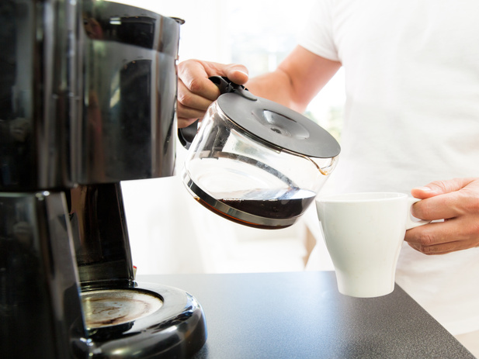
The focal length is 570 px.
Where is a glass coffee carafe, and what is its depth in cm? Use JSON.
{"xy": [258, 159], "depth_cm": 57.8}
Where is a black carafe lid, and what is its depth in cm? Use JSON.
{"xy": [274, 122], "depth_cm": 58.6}
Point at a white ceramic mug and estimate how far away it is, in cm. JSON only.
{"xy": [366, 238], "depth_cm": 53.7}
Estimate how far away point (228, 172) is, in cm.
60.6
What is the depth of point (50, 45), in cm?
37.9
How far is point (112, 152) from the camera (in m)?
0.42
